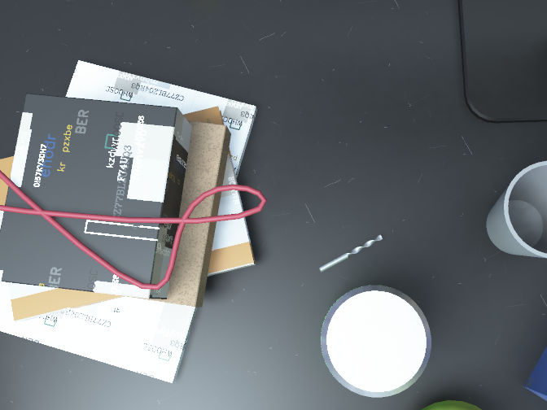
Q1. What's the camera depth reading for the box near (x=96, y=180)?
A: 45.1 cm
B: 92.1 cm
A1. A

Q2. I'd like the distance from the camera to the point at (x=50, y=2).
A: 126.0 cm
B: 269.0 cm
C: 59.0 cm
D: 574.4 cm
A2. C

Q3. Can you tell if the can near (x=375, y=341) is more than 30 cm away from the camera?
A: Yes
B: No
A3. A

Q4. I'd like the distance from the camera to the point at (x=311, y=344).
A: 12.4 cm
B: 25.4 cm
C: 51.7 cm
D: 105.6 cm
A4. C

